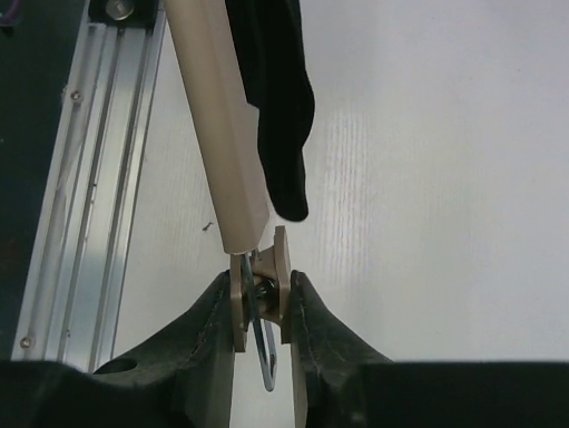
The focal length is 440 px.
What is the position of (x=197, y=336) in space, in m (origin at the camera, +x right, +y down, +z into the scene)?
(-0.018, 0.026, 0.091)

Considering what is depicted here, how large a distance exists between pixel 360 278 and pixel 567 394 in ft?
1.226

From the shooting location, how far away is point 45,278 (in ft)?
1.310

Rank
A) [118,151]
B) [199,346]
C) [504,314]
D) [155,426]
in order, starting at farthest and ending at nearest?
[118,151] → [504,314] → [199,346] → [155,426]

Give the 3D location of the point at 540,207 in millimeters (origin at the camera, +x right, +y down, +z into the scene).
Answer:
(242, -6, 415)

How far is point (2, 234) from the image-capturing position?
0.409m

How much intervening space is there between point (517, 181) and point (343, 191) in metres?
0.167

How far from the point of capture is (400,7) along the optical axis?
18.45 inches

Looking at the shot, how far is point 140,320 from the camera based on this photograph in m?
0.391

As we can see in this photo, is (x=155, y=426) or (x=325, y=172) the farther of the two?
(x=325, y=172)

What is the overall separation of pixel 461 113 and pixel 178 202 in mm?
291

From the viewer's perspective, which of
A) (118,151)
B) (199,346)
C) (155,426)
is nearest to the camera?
(155,426)

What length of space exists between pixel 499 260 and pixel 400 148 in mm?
138

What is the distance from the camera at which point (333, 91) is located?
445 millimetres

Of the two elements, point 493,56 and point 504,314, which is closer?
point 504,314

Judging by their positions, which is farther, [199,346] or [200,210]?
[200,210]

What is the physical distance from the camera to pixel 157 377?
64mm

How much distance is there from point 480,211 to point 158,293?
0.309m

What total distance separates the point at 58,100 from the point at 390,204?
34.6 cm

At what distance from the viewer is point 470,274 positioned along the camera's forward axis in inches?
15.75

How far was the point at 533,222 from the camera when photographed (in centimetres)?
41.1

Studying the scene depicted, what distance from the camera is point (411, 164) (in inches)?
16.77

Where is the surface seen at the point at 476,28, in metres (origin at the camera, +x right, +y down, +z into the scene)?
(0.200, -0.193, 0.462)
